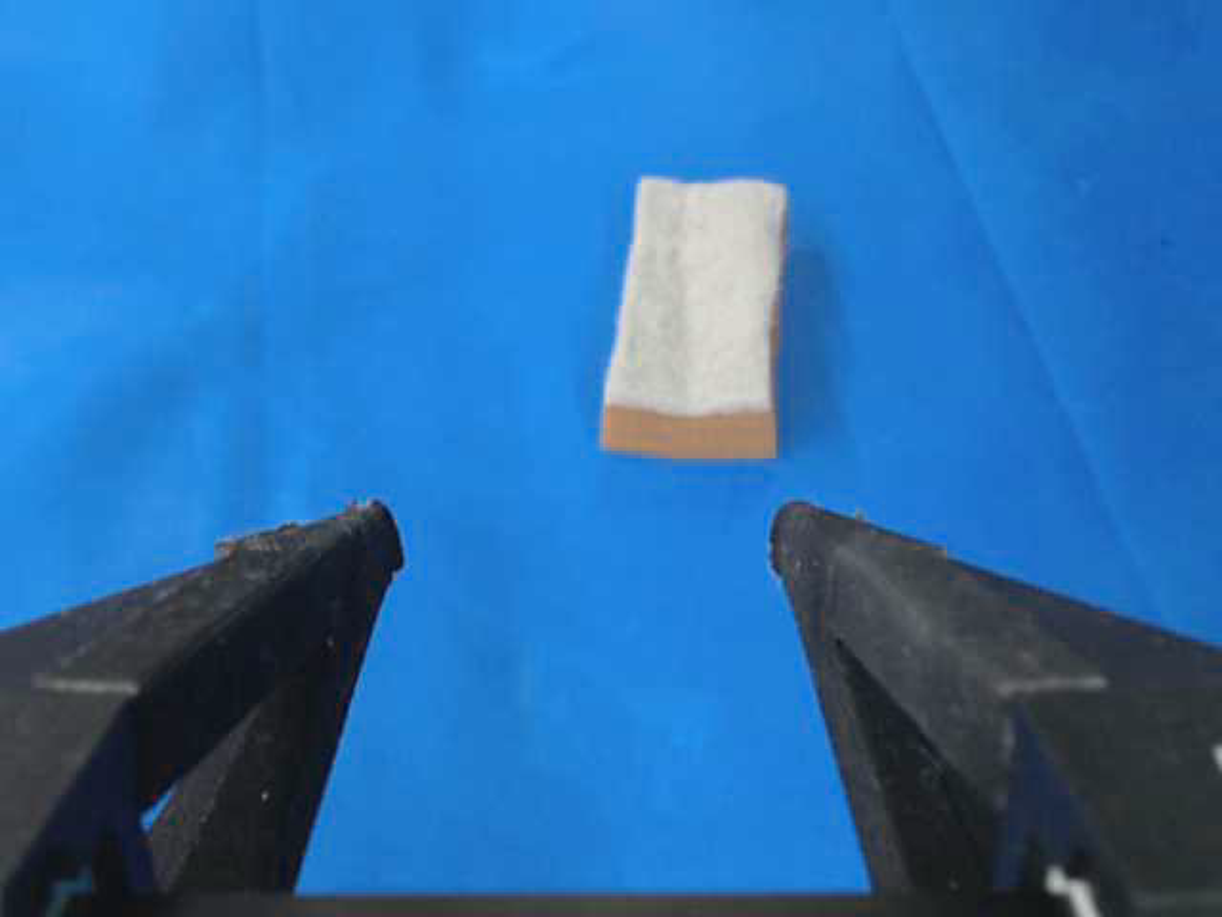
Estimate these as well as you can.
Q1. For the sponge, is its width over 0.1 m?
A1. No.

